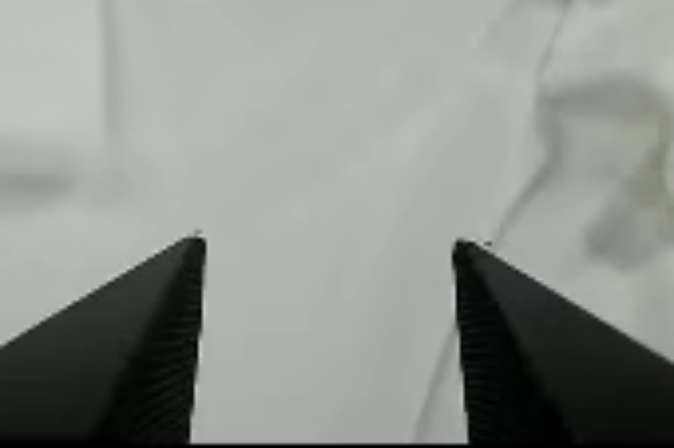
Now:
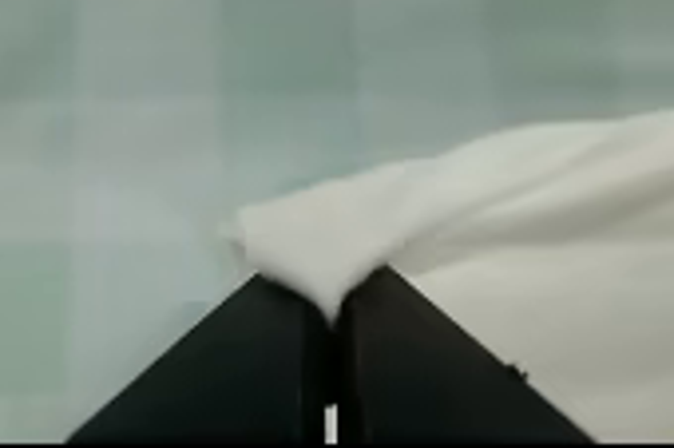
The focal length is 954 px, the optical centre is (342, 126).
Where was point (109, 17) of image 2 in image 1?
out of view
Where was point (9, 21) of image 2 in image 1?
out of view
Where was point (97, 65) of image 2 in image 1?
out of view
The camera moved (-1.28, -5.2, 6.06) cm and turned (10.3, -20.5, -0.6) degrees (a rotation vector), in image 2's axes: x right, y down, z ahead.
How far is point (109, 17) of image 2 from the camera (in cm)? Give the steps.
In image 1: out of view, so can't triangulate
Depth by eye: about 26.3 cm
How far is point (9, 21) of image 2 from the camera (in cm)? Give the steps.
In image 1: out of view, so can't triangulate
Depth by eye: about 25.9 cm
